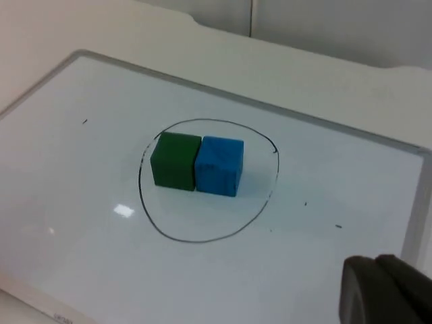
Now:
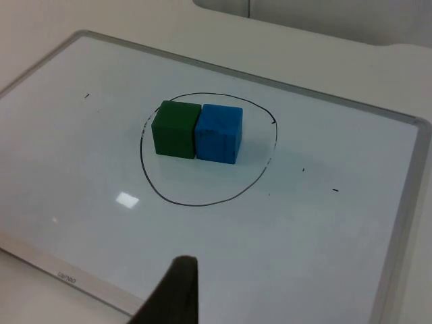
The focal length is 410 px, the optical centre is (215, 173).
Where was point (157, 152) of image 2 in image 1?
[156, 184]
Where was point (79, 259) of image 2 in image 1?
[75, 301]
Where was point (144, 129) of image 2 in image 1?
[143, 158]
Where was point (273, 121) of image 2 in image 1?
[275, 151]
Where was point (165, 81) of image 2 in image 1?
[165, 106]
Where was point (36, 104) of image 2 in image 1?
[33, 130]
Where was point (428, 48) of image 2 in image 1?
out of view
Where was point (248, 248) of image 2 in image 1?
[249, 290]
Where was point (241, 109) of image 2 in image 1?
[242, 142]
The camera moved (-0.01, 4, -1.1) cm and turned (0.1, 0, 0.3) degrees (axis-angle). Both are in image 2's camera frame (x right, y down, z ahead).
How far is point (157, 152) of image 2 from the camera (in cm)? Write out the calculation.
Same point in image 1: (156, 184)
Lens distortion: small
Corrected for the turn = (156, 184) rotated by (-0.1, 0, -0.3) degrees = (156, 185)
Shift in y = 185 − 152 = 33 px
Pixels from centre = 185 − 173 = 12 px
Depth = (focal length × move down − pixels from centre × move ahead) ÷ shift = (410 × 4 − 12 × (-1.1)) ÷ 33 = (1640 − (-13.2)) ÷ 33 = 1653.2 ÷ 33 = 50.1 cm
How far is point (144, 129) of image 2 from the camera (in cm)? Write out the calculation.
Same point in image 1: (143, 158)
Lens distortion: small
Corrected for the turn = (143, 158) rotated by (-0.1, 0, -0.3) degrees = (143, 159)
Shift in y = 159 − 129 = 30 px
Pixels from centre = 159 − 173 = -14 px
Depth = (focal length × move down − pixels from centre × move ahead) ÷ shift = (410 × 4 − (-14) × (-1.1)) ÷ 30 = (1640 − 15.4) ÷ 30 = 1624.6 ÷ 30 = 54.2 cm
